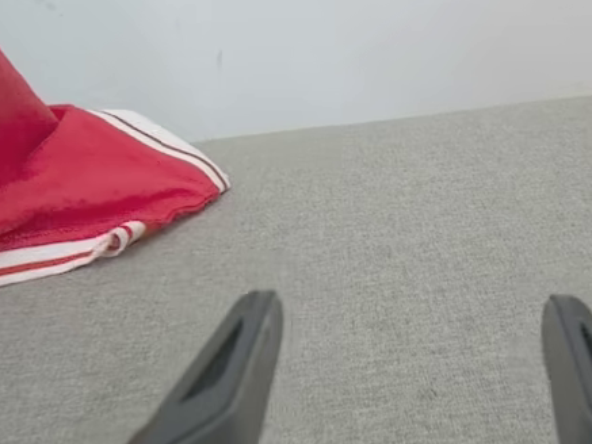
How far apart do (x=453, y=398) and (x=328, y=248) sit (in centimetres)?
10.5

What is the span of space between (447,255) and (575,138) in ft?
0.506

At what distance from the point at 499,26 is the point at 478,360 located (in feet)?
1.727

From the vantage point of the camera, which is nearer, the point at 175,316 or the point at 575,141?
the point at 175,316

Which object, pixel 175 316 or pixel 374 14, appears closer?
pixel 175 316

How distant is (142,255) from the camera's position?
31.8cm

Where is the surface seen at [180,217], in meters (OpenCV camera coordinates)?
(-0.056, -0.002, 0.346)

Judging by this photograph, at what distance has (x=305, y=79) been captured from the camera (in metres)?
0.702

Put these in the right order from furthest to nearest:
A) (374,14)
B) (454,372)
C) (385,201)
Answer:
(374,14) → (385,201) → (454,372)

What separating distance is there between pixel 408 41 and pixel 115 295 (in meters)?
0.479

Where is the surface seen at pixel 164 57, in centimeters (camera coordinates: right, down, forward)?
(-12.9, -16.3, 69.4)

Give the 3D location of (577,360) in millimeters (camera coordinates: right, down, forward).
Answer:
(37, 19, 85)

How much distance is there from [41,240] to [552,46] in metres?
0.558

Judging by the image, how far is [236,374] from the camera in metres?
0.087

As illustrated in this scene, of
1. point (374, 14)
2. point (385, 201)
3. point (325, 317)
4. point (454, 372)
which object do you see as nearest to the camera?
point (454, 372)

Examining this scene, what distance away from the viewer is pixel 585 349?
3.42 inches

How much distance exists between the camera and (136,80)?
707mm

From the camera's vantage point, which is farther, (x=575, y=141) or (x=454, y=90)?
(x=454, y=90)

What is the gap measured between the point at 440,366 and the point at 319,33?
20.03 inches

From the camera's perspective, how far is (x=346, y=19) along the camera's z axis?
669 mm

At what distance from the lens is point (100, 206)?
323mm

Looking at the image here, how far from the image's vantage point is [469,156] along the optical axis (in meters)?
0.375

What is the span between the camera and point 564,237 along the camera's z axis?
28.3cm
